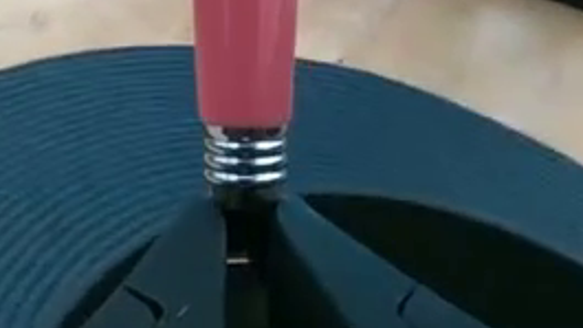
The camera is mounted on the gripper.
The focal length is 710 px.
Q: Compare the depth of the point at (548, 3) and the point at (313, 161); which is closer to the camera?
A: The point at (313, 161)
Q: Compute the depth of the point at (430, 304) in camera coordinates.
A: 0.074 metres
Q: the camera and the point at (566, 177) less than 0.52 metres apart? (yes/no)
A: Yes
Q: What's the distance between the point at (84, 62) and the point at (430, 304)?
A: 0.262 metres
Q: In this photo, does the point at (84, 62) lie less than 0.39 metres from the point the shot was taken from? (yes/no)
A: Yes
